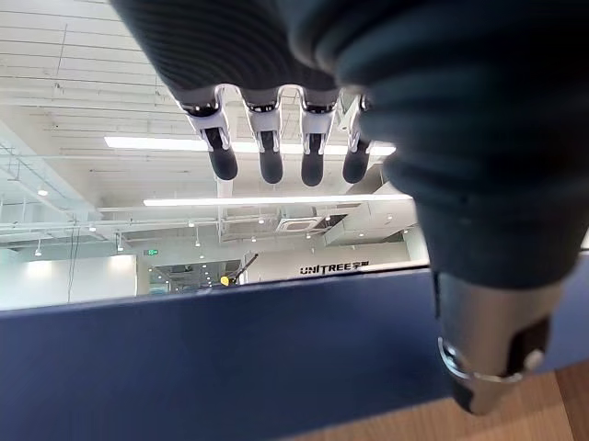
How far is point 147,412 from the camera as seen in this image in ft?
0.224

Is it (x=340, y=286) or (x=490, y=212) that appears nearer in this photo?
(x=490, y=212)

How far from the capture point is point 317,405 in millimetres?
80

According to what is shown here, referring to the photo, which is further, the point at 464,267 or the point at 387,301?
the point at 387,301

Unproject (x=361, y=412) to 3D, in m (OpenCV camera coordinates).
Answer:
(0.015, 0.048, 0.073)

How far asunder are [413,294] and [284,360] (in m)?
0.042

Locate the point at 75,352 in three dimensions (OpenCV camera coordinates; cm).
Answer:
(-5.5, 2.9, 6.7)

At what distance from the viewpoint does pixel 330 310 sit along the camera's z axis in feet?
0.223

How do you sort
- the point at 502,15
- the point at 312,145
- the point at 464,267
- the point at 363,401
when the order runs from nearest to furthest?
the point at 502,15 → the point at 464,267 → the point at 363,401 → the point at 312,145

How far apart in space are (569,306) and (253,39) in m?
0.125

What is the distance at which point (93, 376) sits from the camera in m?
0.069

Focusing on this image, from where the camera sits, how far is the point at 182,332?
0.219 feet

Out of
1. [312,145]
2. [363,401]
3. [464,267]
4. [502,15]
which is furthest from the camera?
[312,145]

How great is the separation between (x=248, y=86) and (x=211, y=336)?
0.077 metres

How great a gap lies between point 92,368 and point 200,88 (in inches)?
3.39

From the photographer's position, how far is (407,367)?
78 mm

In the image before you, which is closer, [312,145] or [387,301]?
[387,301]

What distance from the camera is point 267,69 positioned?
8.1cm

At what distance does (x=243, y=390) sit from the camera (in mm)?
81

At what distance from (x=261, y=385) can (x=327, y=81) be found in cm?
10.3

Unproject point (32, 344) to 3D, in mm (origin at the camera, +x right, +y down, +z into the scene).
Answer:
(-59, 25, 61)

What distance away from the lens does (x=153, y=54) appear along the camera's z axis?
2.99 inches

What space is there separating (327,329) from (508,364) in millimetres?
36
